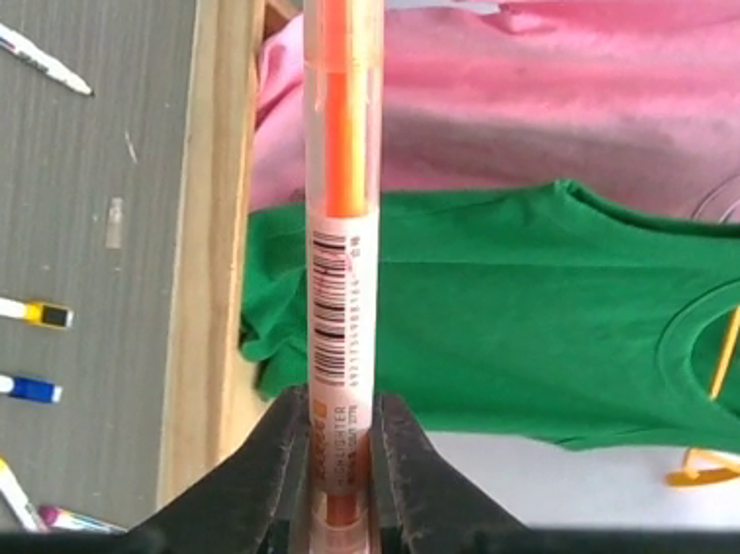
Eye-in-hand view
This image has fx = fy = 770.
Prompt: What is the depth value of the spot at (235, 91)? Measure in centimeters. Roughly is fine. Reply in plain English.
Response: 58 cm, roughly.

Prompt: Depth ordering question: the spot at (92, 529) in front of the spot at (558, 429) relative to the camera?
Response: yes

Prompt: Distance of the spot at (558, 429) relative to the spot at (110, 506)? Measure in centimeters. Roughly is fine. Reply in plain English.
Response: It's about 37 cm.

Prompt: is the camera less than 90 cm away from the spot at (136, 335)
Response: yes

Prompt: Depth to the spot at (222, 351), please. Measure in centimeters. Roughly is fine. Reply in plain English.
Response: Depth: 57 cm.

